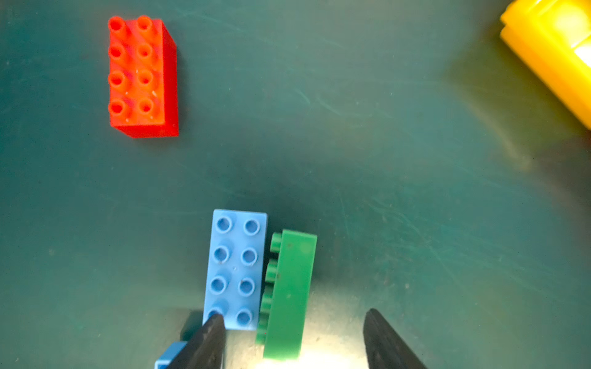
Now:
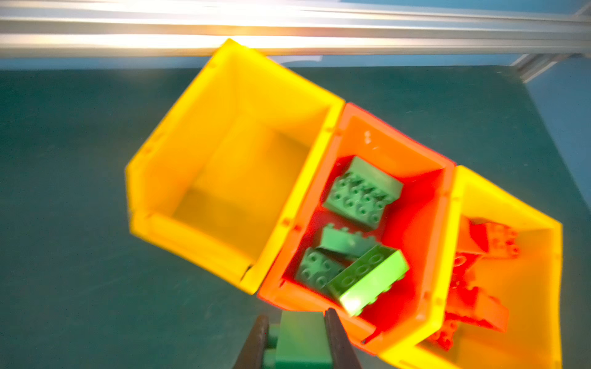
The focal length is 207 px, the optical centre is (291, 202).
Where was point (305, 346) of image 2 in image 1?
moved
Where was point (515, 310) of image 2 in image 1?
out of view
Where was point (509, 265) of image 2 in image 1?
out of view
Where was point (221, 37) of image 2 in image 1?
out of view
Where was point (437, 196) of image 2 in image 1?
out of view
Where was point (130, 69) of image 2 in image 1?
out of view
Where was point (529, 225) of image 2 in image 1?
out of view
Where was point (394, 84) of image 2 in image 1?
out of view
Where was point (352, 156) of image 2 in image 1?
out of view
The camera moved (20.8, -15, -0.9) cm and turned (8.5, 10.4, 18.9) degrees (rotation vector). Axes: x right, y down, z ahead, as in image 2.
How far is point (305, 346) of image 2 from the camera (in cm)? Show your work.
Match in image 1: it moved, so can't triangulate
Depth by eye ≈ 6.8 cm
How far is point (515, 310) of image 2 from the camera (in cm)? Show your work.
Match in image 1: out of view, so can't triangulate
Depth by eye ≈ 19.9 cm
